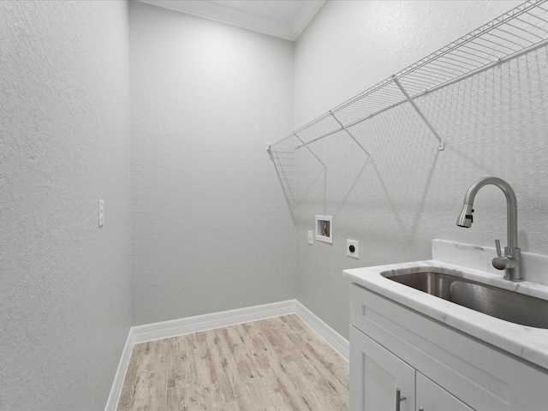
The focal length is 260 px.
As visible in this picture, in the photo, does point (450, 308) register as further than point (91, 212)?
No

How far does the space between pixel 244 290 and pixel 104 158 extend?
5.35ft

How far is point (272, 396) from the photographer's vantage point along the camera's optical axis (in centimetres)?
149

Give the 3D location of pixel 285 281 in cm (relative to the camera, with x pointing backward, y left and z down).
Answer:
(-257, -11, 75)

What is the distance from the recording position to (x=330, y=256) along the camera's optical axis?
79.9 inches

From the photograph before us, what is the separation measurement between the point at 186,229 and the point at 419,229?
1.75 meters

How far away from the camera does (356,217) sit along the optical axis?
5.75 ft

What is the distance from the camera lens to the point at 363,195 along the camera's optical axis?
5.55 ft

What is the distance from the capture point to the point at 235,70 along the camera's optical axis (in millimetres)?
2369

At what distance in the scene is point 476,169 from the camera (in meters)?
1.06

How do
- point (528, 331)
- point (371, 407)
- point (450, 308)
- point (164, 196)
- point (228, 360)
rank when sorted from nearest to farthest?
point (528, 331) < point (450, 308) < point (371, 407) < point (228, 360) < point (164, 196)

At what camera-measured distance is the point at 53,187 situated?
74 cm

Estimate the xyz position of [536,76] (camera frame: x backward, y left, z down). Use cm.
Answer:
(-89, -90, -44)

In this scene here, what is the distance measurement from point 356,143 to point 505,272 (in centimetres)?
107

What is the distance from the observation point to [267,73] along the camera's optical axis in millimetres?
2490

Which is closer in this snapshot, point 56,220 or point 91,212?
point 56,220

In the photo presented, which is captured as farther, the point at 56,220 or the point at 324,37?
the point at 324,37

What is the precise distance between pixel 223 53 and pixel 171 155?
1.03 m

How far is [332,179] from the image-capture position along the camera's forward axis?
2008 millimetres

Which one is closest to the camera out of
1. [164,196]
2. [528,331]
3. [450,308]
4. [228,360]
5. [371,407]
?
[528,331]

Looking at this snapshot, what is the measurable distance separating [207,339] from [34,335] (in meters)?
1.69

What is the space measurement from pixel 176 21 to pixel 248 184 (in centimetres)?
149

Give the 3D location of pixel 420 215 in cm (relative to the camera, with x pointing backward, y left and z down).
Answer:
(-130, -74, 5)
